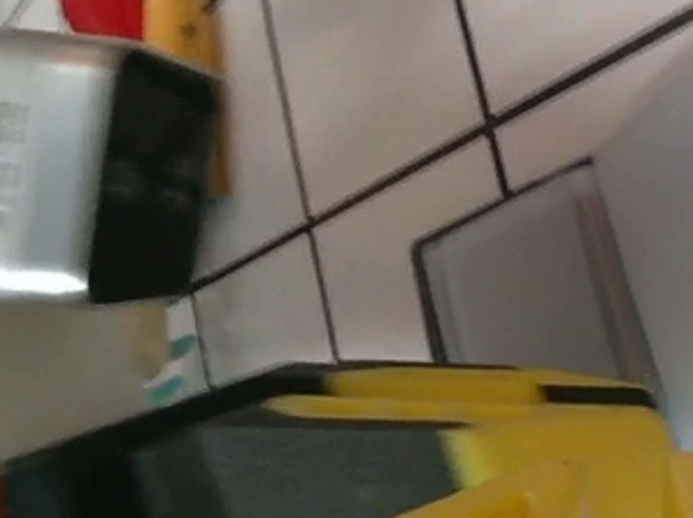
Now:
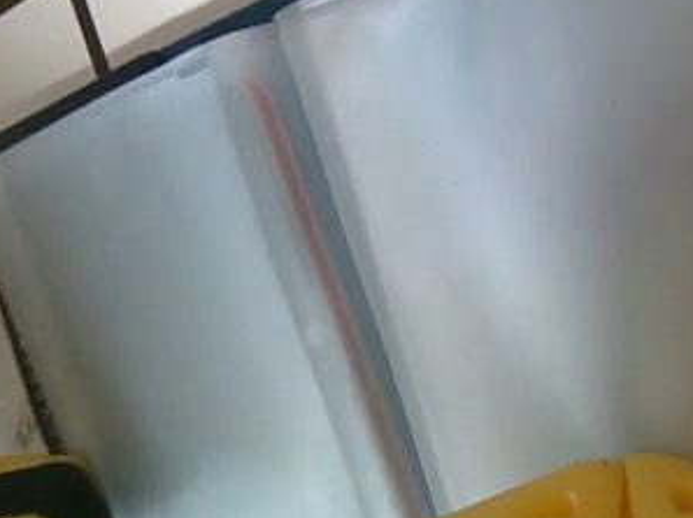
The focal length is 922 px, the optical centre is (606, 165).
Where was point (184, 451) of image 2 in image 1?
hidden
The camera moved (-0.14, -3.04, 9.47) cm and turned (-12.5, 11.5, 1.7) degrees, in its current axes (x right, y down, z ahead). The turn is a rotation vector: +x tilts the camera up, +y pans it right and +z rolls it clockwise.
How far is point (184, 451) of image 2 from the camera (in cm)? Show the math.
In image 1: hidden, so can't triangulate
Estimated depth ≈ 12.7 cm
